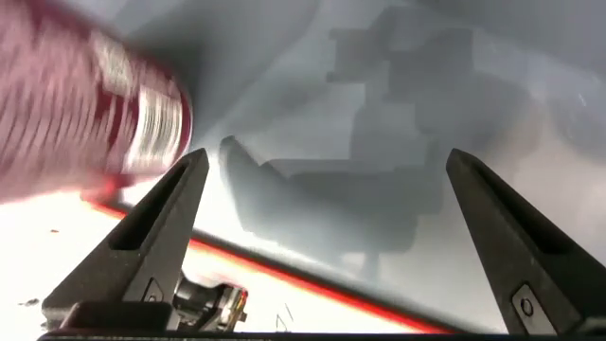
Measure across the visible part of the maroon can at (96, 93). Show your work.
True size ≈ 5.2 cm
Edges: (96, 26), (96, 188)
Apparent size = 188 - 26 = 162 px
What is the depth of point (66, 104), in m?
0.08
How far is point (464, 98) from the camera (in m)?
0.15
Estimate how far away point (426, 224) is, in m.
0.15
